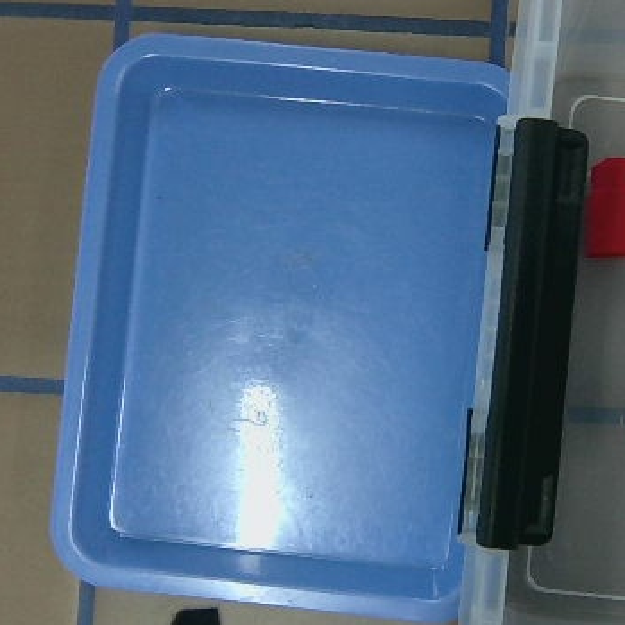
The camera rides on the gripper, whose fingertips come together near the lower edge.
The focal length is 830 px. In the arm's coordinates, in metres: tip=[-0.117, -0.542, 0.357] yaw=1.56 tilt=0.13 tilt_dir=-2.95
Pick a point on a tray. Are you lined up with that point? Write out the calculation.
Tray: pixel (289, 348)
Going straight down, the gripper lands at: (453, 421)
Gap right in the picture ≈ -0.103 m
Gap up in the picture ≈ 0.047 m
Picture right, in the arm's axes = (cos(yaw), sin(yaw)) = (cos(1.56), sin(1.56)) = (0.011, 1.000)
Picture up, in the arm's axes = (-sin(yaw), cos(yaw)) = (-1.000, 0.011)
Move = gap right · picture right + gap up · picture up = -0.103 · (0.011, 1.000) + 0.047 · (-1.000, 0.011) = (-0.048, -0.102) m
Target = tip + move = (-0.117, -0.542) + (-0.048, -0.102) = (-0.165, -0.644) m
Distance to move = √((-0.048)² + (-0.102)²) = 0.113 m
Lined up (within 0.02 m)? 0.113 ≥ 0.02, so no
